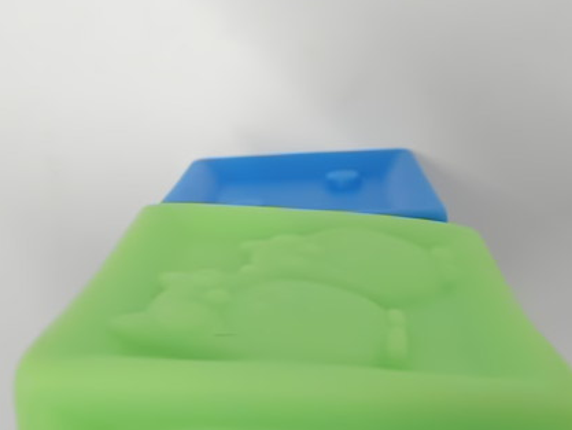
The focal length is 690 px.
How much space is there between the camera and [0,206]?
17.9 cm

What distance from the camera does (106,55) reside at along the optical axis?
0.168m

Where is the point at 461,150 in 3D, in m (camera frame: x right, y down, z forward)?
(0.044, -0.016, 0.171)

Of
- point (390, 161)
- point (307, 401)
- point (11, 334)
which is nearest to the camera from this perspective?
point (307, 401)

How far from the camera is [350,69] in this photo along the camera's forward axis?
0.547 feet

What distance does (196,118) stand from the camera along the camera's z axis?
0.562 feet

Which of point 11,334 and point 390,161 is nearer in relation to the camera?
point 390,161

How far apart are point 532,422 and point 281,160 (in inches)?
4.29

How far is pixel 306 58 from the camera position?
0.166 metres

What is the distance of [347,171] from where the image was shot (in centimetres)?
15.9

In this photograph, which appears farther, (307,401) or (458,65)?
(458,65)

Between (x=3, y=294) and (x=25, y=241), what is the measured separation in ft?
0.054

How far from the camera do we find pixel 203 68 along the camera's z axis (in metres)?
0.168

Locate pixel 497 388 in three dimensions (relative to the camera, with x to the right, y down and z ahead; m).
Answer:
(0.021, 0.017, 0.068)

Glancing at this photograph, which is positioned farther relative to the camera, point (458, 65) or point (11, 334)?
point (11, 334)

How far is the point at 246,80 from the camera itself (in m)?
0.168

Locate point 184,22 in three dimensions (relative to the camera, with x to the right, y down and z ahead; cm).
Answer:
(-2.4, -4.5, 16.5)

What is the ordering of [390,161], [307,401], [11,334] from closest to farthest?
[307,401] < [390,161] < [11,334]

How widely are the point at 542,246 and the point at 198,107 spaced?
3.69 inches

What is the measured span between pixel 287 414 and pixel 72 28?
0.420ft

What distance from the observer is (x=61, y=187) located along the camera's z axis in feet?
0.581

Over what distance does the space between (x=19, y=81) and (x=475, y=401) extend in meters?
0.141

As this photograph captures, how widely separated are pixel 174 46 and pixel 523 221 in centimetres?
9.7
